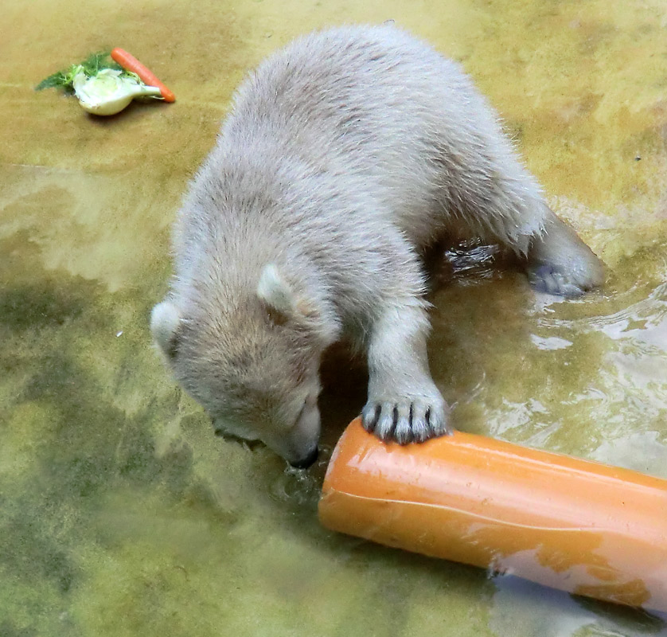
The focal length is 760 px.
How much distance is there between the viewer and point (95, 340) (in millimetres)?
4199

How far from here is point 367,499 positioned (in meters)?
3.00

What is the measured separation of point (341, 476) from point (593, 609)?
1.07 metres

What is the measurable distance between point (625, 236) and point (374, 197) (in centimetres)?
152

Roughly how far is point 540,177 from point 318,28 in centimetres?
226

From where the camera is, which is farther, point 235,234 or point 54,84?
point 54,84

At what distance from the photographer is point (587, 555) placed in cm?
271

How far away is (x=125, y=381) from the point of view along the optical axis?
4016mm

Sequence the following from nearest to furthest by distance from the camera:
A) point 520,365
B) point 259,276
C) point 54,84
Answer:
1. point 259,276
2. point 520,365
3. point 54,84

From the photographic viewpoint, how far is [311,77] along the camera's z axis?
388cm

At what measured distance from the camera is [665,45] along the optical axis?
16.8 ft

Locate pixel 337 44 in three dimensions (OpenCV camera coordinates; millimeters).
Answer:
(19, -1455, 4047)

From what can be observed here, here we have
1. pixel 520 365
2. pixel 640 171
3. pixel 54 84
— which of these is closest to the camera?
pixel 520 365

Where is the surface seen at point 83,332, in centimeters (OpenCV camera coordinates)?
(-139, 8, 423)

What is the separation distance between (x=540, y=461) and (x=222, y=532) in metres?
1.42

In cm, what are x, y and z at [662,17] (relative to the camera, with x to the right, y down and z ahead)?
(228, -209, 529)

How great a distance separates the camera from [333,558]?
323cm

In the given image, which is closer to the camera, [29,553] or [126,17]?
[29,553]

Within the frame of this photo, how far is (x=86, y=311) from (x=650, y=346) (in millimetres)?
3007

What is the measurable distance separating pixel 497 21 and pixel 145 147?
272 cm

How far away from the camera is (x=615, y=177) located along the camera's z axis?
452 cm

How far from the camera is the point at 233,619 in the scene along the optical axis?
10.2 feet

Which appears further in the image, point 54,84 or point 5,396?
point 54,84
